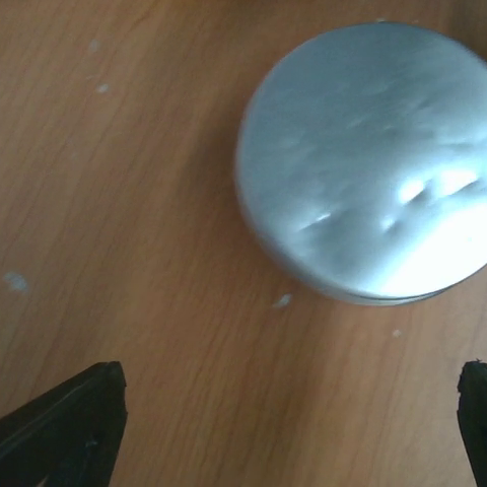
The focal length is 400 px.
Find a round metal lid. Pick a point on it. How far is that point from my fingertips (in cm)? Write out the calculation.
Where the fingertips would meet: at (292, 388), depth ~ 9.5 cm
Round metal lid: at (385, 169), depth ~ 11.0 cm
Forward = object depth - fingertip depth = 11.0 - 9.5 = 1.5 cm
Right of the fingertips ~ 2.6 cm
Down from the fingertips ~ -5.5 cm
Distance = sqrt(forward**2 + right**2 + down**2) = sqrt(1.5**2 + 2.6**2 + (-5.5)**2) = 6.3 cm
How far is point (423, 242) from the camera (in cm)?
10.7
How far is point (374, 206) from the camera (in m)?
0.108
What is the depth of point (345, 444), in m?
0.160
